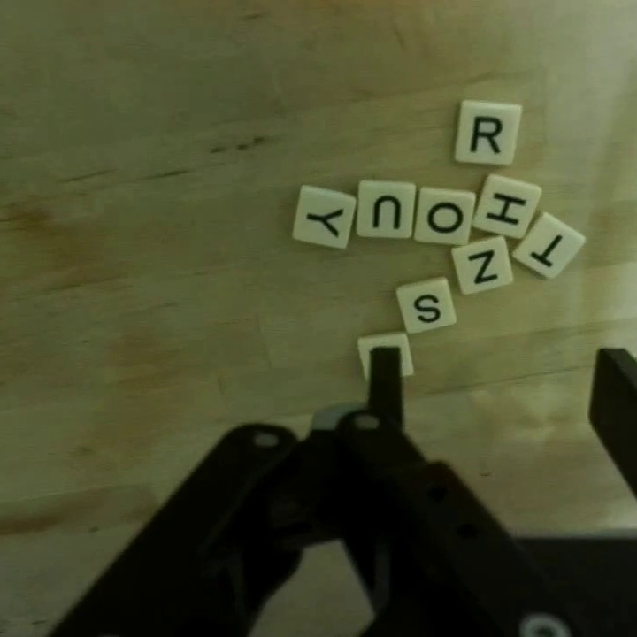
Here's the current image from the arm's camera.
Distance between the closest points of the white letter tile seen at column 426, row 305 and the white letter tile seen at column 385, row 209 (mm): 19 mm
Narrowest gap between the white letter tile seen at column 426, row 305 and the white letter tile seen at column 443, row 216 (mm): 15 mm
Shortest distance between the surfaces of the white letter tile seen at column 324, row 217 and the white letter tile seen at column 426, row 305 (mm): 27 mm
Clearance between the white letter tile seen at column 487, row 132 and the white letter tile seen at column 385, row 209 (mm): 16 mm
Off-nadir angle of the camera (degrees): 29 degrees
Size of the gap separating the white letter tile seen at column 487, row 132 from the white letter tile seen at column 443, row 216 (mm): 10 mm
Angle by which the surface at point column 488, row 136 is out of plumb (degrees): 89 degrees
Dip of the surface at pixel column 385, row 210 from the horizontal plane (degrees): 2 degrees
